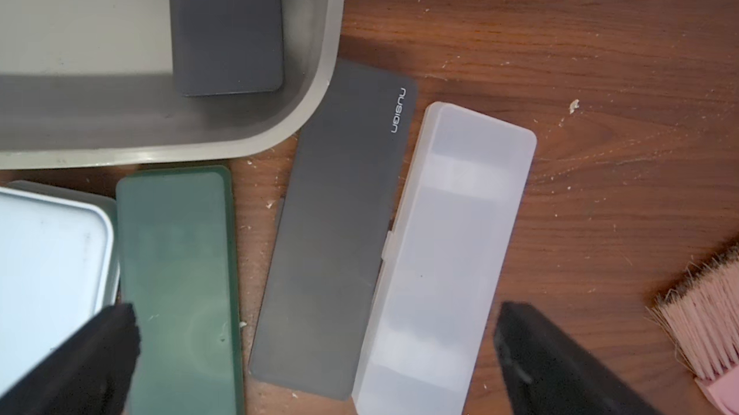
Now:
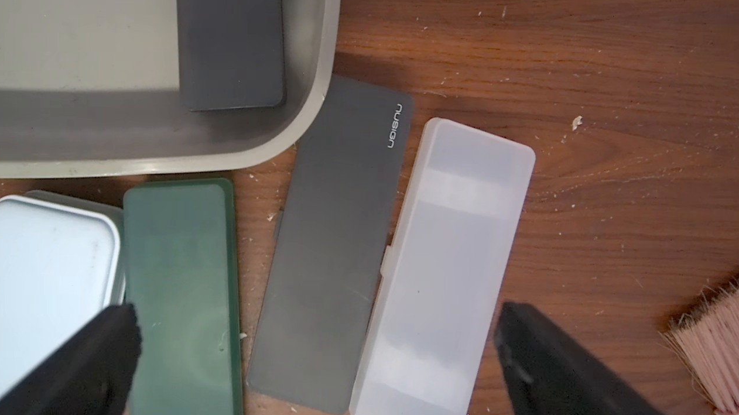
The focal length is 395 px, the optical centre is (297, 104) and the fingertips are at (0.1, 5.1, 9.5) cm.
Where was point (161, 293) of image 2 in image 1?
[158, 285]
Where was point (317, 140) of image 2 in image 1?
[319, 126]
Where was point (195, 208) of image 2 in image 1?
[192, 197]
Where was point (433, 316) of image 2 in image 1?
[434, 299]
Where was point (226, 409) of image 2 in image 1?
[227, 398]
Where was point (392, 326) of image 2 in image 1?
[394, 311]
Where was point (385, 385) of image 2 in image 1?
[387, 368]
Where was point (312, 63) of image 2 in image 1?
[314, 47]
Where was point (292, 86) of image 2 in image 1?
[291, 71]
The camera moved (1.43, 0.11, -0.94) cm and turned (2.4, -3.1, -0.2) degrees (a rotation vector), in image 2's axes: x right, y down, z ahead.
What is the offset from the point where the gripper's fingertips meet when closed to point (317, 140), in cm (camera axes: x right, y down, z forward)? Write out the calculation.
Same point in image 1: (319, 126)
Lens distortion: small
With the camera's turn undone = (319, 126) rotated by (-2.4, 3.1, 0.2) degrees = (341, 143)
Parallax in x = 341 - 317 = 24 px
Pixels from centre = 341 - 297 = 44 px
Depth = (focal length × move right - pixels from centre × move ahead) / parallax = (395 × 1.43 - 44 × (-0.94)) / 24 = (564.85 - (-41.36)) / 24 = 606.21 / 24 = 25.3 cm
Right of the camera = (x - centre x) × depth / focal length = (317 - 297) × 25.3 / 395 = 1.3 cm
Down from the camera = (y - centre y) × depth / focal length = (140 - 104) × 25.3 / 395 = 2.3 cm
From the fingertips = (right, down, depth) - fingertips = (1.3, 2.3, 25.3) - (0.1, 5.1, 9.5) = (1.2, -2.8, 15.8) cm
Between the fingers? no
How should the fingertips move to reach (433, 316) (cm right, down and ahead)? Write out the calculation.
Same point in image 1: (434, 299)
Lens distortion: small
With the camera's turn undone = (434, 299) rotated by (-2.4, 3.1, 0.2) degrees = (461, 325)
Parallax in x = 461 - 433 = 28 px
Pixels from centre = 461 - 297 = 164 px
Depth = (focal length × move right - pixels from centre × move ahead) / parallax = (395 × 1.43 - 164 × (-0.94)) / 28 = (564.85 - (-154.16)) / 28 = 719.01 / 28 = 25.7 cm
Right of the camera ≈ 8.8 cm
Down from the camera ≈ 12.8 cm
From the fingertips = (right, down, depth) - fingertips = (8.8, 12.8, 25.7) - (0.1, 5.1, 9.5) = (8.7, 7.7, 16.2) cm
Between the fingers? no
